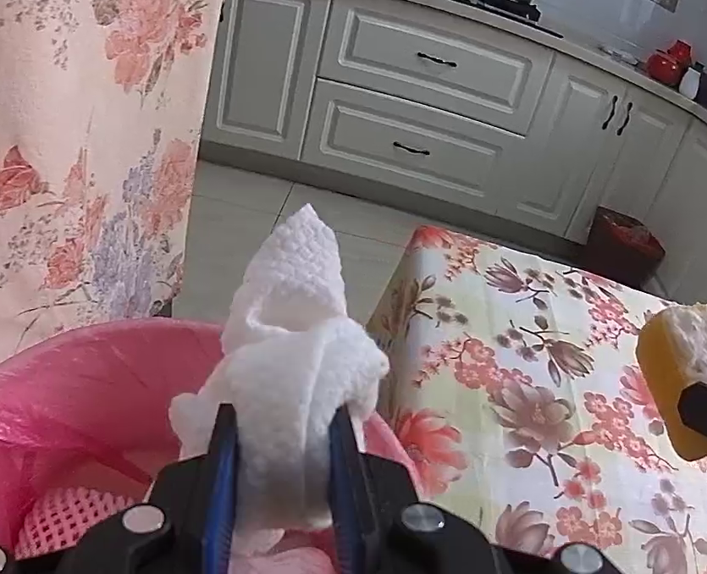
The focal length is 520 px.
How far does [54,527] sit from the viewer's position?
0.25 m

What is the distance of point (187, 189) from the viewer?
631 mm

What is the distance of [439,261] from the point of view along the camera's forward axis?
1.783ft

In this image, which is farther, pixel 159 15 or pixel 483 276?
pixel 483 276

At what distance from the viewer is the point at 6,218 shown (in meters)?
0.28

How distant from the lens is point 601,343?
50.4cm

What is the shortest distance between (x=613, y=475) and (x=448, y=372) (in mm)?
166

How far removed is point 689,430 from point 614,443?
0.804 ft

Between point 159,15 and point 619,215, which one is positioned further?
point 619,215

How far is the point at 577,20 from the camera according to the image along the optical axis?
186.3 centimetres

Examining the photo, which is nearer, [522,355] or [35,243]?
[35,243]

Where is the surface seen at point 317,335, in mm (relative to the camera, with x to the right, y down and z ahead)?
(-8, 11, 122)

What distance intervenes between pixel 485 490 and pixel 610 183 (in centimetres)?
173.0

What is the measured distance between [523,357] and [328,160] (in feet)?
4.87

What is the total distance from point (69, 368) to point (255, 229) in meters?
1.38

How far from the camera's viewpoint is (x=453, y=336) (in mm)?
453

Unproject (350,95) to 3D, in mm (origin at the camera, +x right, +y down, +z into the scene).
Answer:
(3, -642, 1675)

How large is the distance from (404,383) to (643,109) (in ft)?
5.50

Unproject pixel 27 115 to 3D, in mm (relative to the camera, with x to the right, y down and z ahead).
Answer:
(-194, -106, 260)

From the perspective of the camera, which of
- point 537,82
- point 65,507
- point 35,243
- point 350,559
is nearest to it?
point 350,559

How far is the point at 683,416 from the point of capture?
17.8 cm

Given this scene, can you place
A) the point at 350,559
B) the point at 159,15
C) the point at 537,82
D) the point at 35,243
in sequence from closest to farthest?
the point at 350,559 < the point at 35,243 < the point at 159,15 < the point at 537,82

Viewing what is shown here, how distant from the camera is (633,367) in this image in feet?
1.59
